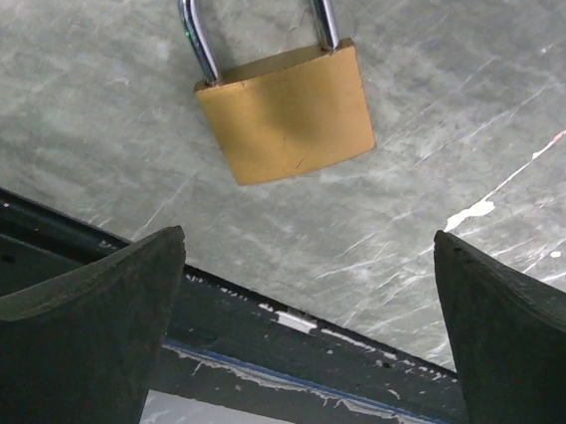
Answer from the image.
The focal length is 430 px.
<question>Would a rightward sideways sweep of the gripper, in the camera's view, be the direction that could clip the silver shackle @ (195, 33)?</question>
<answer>no</answer>
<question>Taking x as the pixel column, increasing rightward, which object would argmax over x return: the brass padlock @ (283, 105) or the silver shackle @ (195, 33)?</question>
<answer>the brass padlock</answer>
